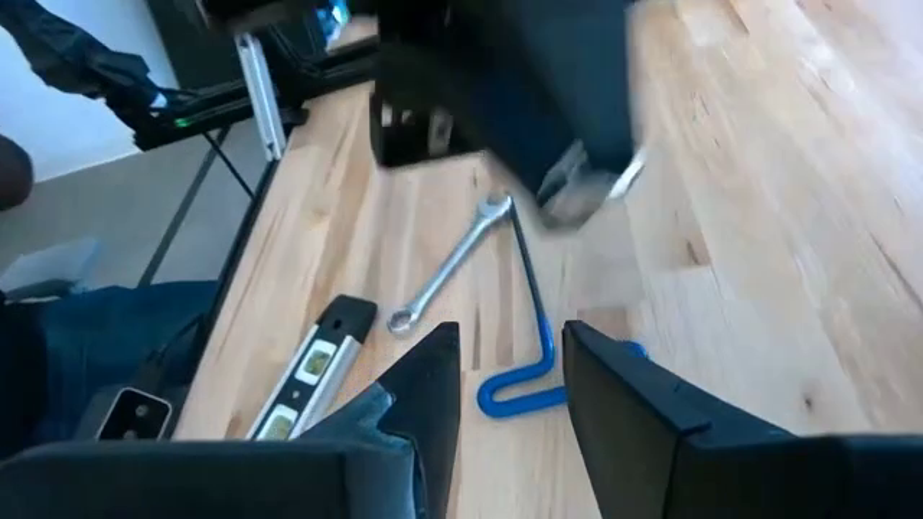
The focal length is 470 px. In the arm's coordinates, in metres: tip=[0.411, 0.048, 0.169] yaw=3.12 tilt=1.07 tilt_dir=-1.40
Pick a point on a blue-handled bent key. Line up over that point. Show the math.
Blue-handled bent key: pixel (491, 395)
Going straight down, the gripper lands at: (603, 501)
Gap right in the image ≈ -0.058 m
Gap up in the image ≈ 0.063 m
Image right, in the arm's axes = (cos(yaw), sin(yaw)) = (cos(3.12), sin(3.12)) = (-1.000, 0.022)
Image up, in the arm's axes = (-sin(yaw), cos(yaw)) = (-0.022, -1.000)
Move = gap right * image right + gap up * image up = -0.058 * (-1.000, 0.022) + 0.063 * (-0.022, -1.000) = (0.057, -0.064) m
Target = tip + move = (0.411, 0.048) + (0.057, -0.064) = (0.468, -0.016) m
Length of the move = sqrt(0.057^2 + (-0.064)^2) = 0.086 m
Already lined up (within 0.02 m)? 0.086 >= 0.02, so no
